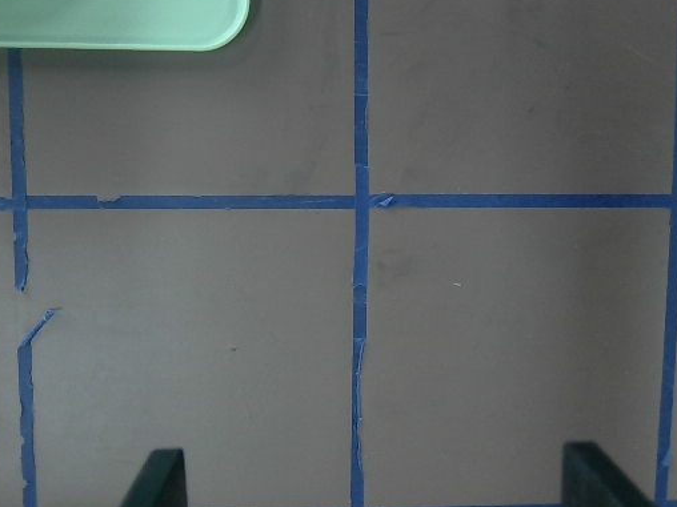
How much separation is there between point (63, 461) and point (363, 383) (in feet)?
0.751

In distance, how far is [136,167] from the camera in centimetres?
43.6

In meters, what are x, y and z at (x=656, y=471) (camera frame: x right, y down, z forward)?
(0.246, 0.169, 0.488)

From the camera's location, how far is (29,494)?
45.7 centimetres

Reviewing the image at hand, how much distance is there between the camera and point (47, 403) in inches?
17.73

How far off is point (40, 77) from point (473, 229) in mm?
327

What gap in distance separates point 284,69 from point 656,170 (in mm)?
283

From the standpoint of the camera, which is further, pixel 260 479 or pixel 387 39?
pixel 260 479

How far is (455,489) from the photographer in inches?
18.84

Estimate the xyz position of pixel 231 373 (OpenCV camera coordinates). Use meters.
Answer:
(-0.079, 0.088, 0.457)

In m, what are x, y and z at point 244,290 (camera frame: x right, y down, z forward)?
(-0.069, 0.027, 0.451)

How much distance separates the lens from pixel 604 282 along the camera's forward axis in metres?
0.469

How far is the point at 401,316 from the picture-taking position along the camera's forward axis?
1.512ft

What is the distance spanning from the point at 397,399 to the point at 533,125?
226 mm

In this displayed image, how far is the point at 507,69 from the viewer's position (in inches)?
17.55

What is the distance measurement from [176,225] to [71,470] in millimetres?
199

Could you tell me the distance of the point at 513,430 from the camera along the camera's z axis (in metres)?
0.477

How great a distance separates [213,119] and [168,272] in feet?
0.377

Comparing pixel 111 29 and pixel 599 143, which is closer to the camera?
pixel 111 29

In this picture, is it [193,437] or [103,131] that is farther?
[193,437]

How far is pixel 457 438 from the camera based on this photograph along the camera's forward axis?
47.4 cm
